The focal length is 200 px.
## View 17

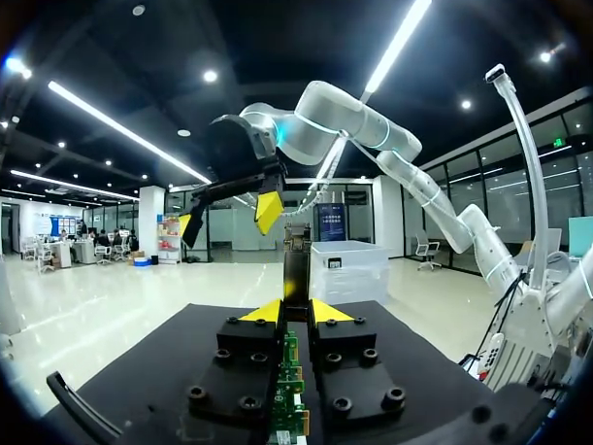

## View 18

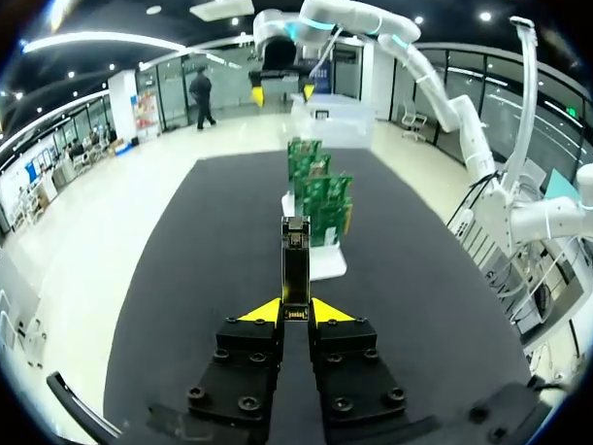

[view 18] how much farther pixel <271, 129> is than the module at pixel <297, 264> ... 3.6 m.
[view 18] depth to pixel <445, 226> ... 0.4 m.
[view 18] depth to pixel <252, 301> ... 0.3 m.
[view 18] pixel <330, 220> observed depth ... 0.3 m.
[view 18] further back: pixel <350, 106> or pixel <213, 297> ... Pixel <350, 106>.
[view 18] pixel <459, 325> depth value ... 0.2 m.
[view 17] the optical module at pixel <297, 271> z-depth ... 0.1 m.
